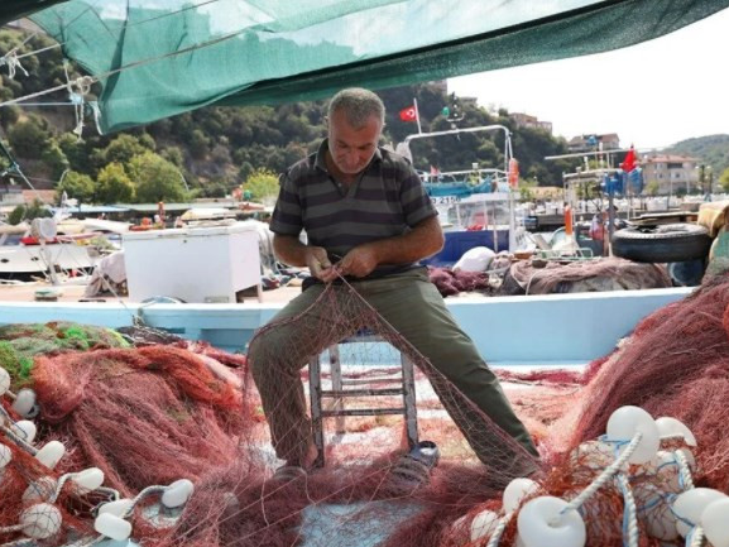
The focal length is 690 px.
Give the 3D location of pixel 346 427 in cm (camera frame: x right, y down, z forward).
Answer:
(-9, 76, 344)

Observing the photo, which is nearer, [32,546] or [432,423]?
[32,546]

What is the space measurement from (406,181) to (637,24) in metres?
1.49

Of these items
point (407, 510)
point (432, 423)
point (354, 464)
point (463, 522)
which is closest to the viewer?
point (463, 522)

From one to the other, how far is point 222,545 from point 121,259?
12.0m

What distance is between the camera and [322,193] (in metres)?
3.03

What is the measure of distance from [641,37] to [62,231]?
25.5m

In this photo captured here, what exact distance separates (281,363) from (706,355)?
5.25 feet

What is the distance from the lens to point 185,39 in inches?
154

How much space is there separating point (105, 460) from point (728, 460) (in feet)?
7.26

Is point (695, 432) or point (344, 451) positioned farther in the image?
point (344, 451)

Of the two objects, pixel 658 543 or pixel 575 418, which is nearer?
pixel 658 543

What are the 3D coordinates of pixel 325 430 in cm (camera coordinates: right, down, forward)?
(-19, 74, 329)

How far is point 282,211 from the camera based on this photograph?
3.10m

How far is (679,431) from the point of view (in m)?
1.84

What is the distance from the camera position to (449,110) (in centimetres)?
1973

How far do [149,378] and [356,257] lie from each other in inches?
46.1

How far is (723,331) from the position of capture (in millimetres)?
2602

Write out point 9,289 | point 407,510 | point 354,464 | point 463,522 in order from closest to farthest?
point 463,522, point 407,510, point 354,464, point 9,289

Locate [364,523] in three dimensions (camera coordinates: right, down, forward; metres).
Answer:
(0.00, 0.79, 2.20)

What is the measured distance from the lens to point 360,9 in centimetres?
368

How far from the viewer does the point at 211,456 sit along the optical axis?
2.96 meters

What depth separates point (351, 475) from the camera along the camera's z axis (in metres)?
2.56
